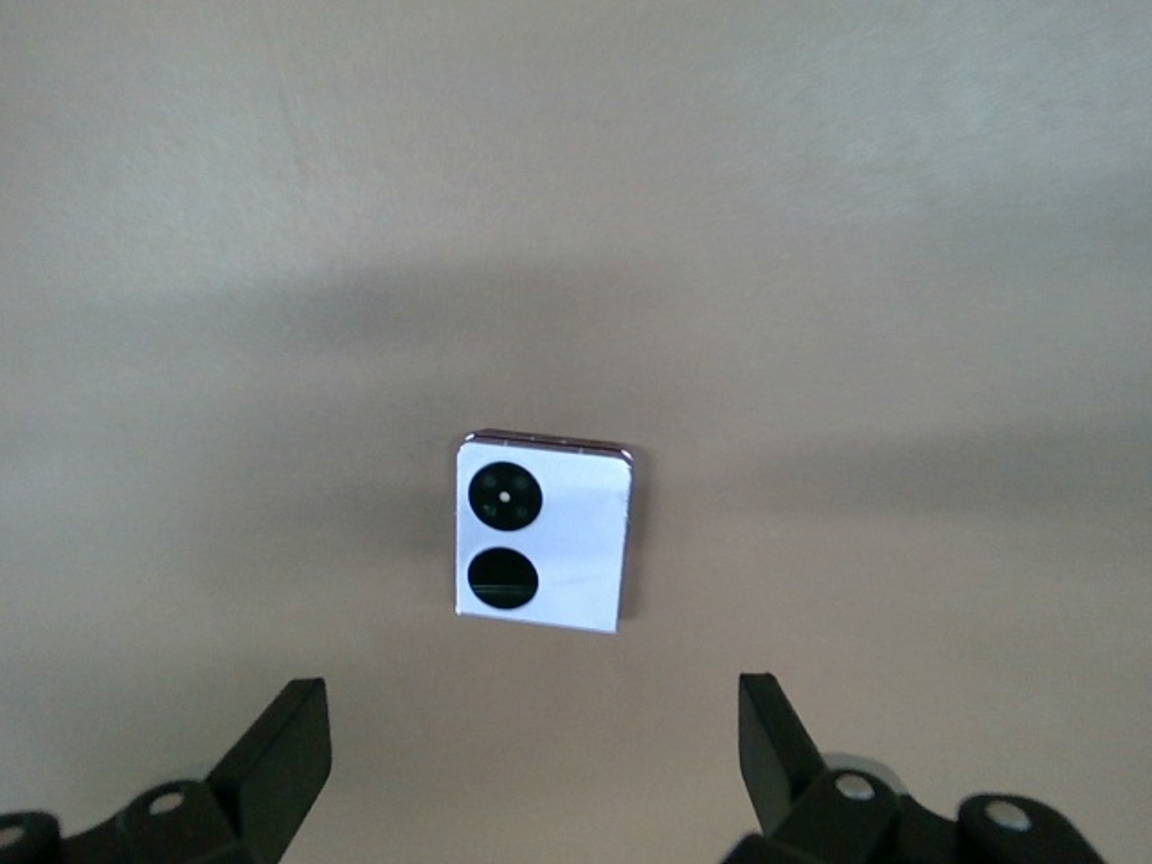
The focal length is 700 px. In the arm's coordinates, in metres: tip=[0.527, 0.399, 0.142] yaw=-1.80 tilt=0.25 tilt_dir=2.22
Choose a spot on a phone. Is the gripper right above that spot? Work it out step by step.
Phone: pixel (542, 531)
Going straight down, the gripper lands at: (600, 487)
Offset right in the image ≈ -0.024 m
Offset up in the image ≈ -0.021 m
Image right, in the arm's axes = (cos(yaw), sin(yaw)) = (cos(-1.80), sin(-1.80)) = (-0.227, -0.974)
Image up, in the arm's axes = (-sin(yaw), cos(yaw)) = (0.974, -0.227)
Move = offset right × image right + offset up × image up = -0.024 × (-0.227, -0.974) + (-0.021) × (0.974, -0.227) = (-0.015, 0.028) m
New position = tip + move = (0.527, 0.399) + (-0.015, 0.028) = (0.512, 0.427) m
Distance to move = √((-0.015)² + 0.028²) = 0.032 m
Lined up (within 0.02 m)? 0.032 ≥ 0.02, so no
